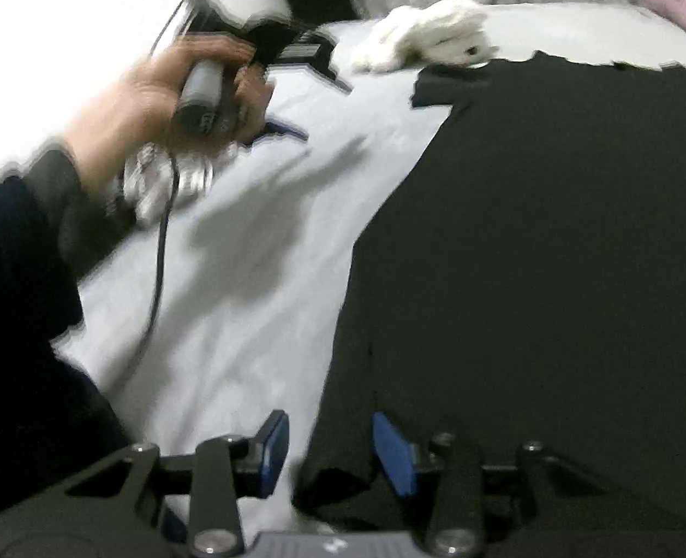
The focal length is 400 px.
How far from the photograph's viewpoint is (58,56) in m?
1.146

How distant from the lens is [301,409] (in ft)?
0.669

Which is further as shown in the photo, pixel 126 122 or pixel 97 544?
pixel 126 122

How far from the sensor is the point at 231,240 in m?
0.366

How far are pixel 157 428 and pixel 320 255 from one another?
166mm

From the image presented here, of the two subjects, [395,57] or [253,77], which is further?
[395,57]

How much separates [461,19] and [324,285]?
0.534m

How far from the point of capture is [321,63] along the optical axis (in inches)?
12.84

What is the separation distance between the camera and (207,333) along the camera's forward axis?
0.901 feet

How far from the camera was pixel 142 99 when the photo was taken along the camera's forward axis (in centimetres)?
22.0

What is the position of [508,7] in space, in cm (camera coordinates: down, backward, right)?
(-97.6, -111.9, 58.0)

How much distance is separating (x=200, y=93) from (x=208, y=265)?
16.6cm

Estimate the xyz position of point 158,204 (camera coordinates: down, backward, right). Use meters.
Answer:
(-0.096, -0.456, -0.222)

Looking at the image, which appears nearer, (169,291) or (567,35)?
(169,291)

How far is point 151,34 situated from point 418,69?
149.1 centimetres

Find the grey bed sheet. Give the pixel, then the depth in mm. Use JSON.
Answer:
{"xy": [239, 304], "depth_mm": 288}

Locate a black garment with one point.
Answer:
(572, 277)

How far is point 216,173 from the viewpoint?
19.68 inches

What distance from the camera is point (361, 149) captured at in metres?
0.431
